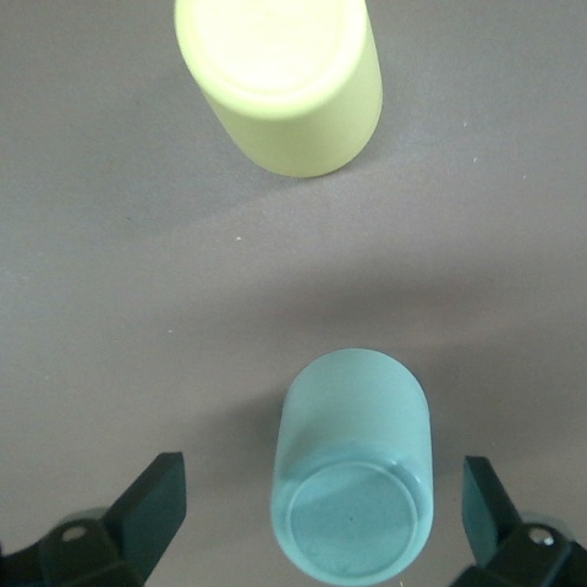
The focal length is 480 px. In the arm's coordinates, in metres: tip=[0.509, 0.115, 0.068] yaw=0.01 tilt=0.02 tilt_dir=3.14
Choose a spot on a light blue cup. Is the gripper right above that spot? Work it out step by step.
Light blue cup: pixel (352, 476)
Going straight down, the gripper lands at: (329, 467)
Gap right in the image ≈ 0.009 m
Gap up in the image ≈ 0.002 m
Image right, in the arm's axes = (cos(yaw), sin(yaw)) = (cos(0.01), sin(0.01)) = (1.000, 0.010)
Image up, in the arm's axes = (-sin(yaw), cos(yaw)) = (-0.010, 1.000)
Move = gap right · image right + gap up · image up = 0.009 · (1.000, 0.010) + 0.002 · (-0.010, 1.000) = (0.009, 0.002) m
Goal = tip + move = (0.509, 0.115) + (0.009, 0.002) = (0.518, 0.117) m
Length of the move = √(0.009² + 0.002²) = 0.009 m
Lined up (within 0.02 m)? 0.009 < 0.02, so yes
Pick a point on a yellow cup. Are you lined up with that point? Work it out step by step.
Yellow cup: pixel (285, 70)
Going straight down, the gripper lands at: (329, 467)
Gap right in the image ≈ -0.009 m
Gap up in the image ≈ 0.128 m
Image right, in the arm's axes = (cos(yaw), sin(yaw)) = (cos(0.01), sin(0.01)) = (1.000, 0.010)
Image up, in the arm's axes = (-sin(yaw), cos(yaw)) = (-0.010, 1.000)
Move = gap right · image right + gap up · image up = -0.009 · (1.000, 0.010) + 0.128 · (-0.010, 1.000) = (-0.010, 0.128) m
Goal = tip + move = (0.509, 0.115) + (-0.010, 0.128) = (0.499, 0.243) m
Length of the move = √((-0.010)² + 0.128²) = 0.128 m
Lined up (within 0.02 m)? 0.128 ≥ 0.02, so no
